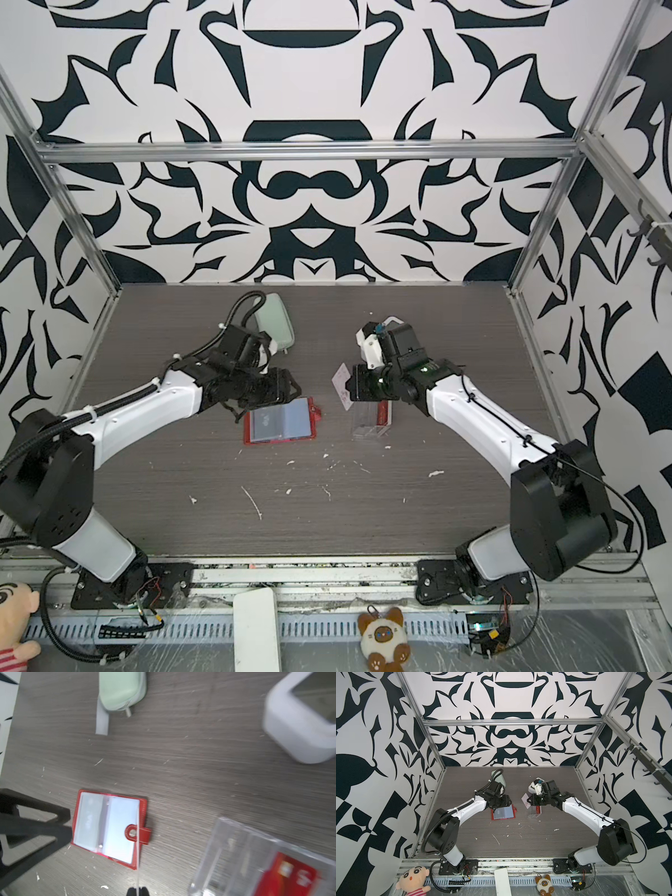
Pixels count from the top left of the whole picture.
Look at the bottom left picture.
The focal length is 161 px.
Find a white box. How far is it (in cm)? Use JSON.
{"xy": [319, 719], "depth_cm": 13.2}
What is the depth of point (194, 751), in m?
0.23
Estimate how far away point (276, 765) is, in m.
0.18
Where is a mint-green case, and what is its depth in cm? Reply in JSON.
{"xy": [122, 682], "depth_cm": 25.5}
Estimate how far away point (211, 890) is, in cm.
19.8
